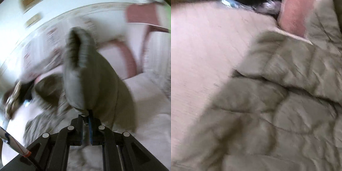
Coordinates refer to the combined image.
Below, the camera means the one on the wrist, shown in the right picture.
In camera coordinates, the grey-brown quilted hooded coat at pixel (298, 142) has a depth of 232 mm.
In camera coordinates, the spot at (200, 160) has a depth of 187 mm.
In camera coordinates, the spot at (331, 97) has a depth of 295 mm.
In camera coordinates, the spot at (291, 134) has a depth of 241 mm.
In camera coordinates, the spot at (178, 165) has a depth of 183 mm.
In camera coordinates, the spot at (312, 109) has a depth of 286 mm.
